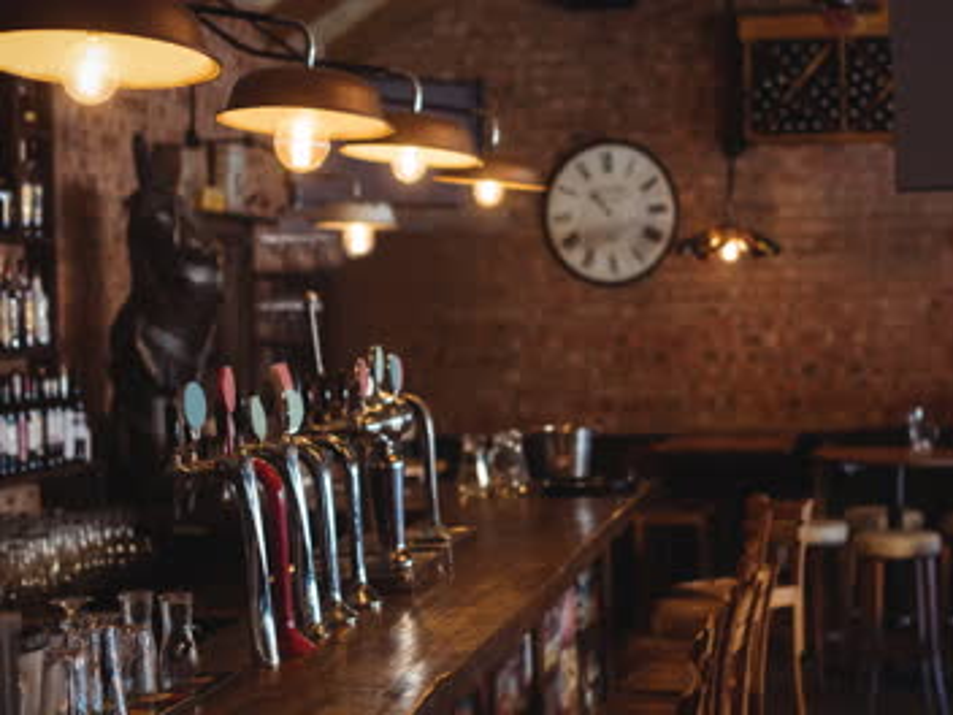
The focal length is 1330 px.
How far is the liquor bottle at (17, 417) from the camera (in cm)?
507.0
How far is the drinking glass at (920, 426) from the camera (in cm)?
703.9
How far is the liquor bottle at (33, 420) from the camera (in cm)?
518.6
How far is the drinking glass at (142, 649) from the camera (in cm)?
218.1
